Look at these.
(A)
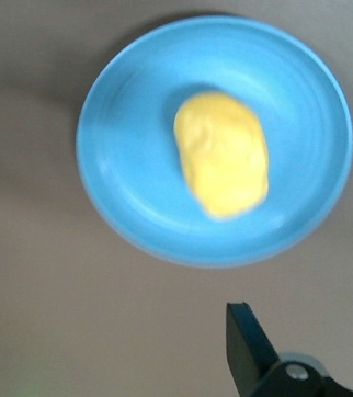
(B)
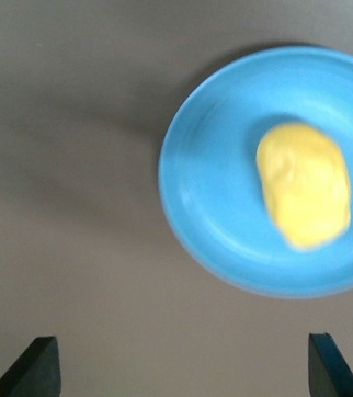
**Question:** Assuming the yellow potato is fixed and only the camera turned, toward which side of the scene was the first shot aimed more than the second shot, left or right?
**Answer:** right

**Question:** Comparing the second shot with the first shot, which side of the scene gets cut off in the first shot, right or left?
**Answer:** left

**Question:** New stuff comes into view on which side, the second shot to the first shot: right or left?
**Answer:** right

